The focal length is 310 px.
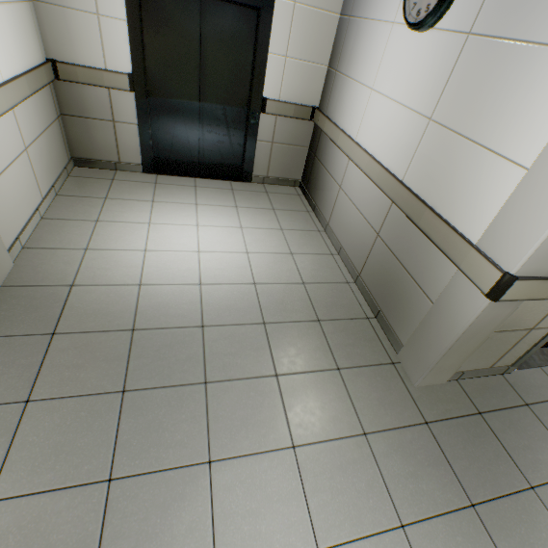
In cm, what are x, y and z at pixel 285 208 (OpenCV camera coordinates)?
(17, -90, 429)

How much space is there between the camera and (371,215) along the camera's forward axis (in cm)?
299

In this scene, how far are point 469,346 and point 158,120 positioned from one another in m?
4.26

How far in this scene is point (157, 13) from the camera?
11.3 ft

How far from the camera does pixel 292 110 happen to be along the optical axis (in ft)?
13.6

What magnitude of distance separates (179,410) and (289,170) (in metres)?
3.81

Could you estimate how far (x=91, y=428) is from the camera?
177cm

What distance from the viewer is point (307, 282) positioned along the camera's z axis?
3117mm

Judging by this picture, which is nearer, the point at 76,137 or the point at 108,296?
the point at 108,296

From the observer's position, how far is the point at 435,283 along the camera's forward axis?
2.18 meters

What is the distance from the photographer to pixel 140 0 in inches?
130

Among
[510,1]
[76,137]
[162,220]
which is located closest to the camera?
[510,1]

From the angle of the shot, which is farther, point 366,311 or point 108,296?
point 366,311

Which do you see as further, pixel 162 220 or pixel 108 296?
pixel 162 220

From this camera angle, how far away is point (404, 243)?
2.52 meters

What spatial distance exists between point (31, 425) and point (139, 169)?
11.3 feet

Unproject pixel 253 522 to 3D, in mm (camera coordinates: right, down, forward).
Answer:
(-101, 1273, 1544)

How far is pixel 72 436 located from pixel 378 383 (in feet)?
6.56

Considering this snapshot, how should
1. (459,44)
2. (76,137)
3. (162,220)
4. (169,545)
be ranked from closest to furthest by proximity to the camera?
1. (169,545)
2. (459,44)
3. (162,220)
4. (76,137)

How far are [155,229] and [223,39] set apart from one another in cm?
237

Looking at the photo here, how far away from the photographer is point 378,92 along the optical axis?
113 inches

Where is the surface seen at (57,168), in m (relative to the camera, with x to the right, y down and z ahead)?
(-2.44, -1.19, 3.63)

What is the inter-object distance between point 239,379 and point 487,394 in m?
2.01
